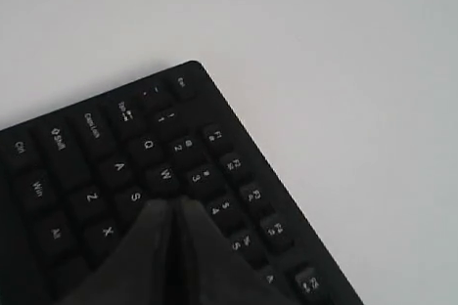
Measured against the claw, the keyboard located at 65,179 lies left.
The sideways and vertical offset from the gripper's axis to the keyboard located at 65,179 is 5.0 cm to the left and 3.3 cm down.
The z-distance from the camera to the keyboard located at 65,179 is 23.4 cm.
